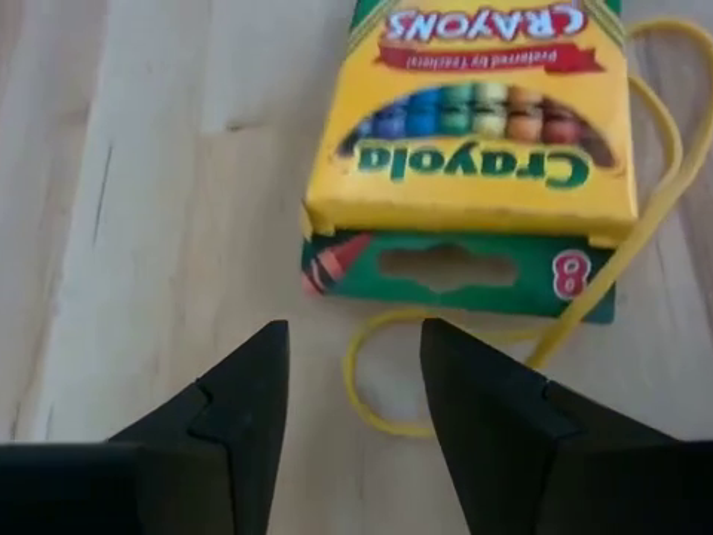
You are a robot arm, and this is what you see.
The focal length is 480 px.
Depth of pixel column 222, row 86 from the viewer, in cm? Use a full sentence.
In camera coordinates, pixel column 222, row 86 has a depth of 16.1 cm.
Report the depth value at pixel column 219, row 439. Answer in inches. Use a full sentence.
Pixel column 219, row 439 sits 2.3 in from the camera.
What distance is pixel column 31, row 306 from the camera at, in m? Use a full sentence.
Pixel column 31, row 306 is at a depth of 0.149 m.
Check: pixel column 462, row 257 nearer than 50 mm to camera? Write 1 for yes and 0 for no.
0
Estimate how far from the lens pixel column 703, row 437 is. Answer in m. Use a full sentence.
From the viewpoint of this photo, pixel column 703, row 437 is 0.107 m away.
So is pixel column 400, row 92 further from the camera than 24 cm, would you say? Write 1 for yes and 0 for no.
0
